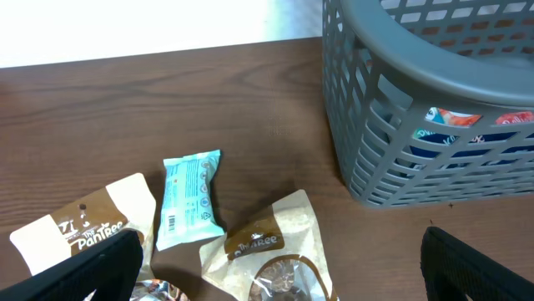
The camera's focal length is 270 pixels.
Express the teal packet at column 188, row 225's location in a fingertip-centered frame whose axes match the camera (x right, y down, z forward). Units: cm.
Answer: -9.9, 5.8, 24.1
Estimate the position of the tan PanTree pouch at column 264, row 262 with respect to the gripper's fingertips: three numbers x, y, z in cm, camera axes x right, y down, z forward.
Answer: -0.4, 8.7, 19.9
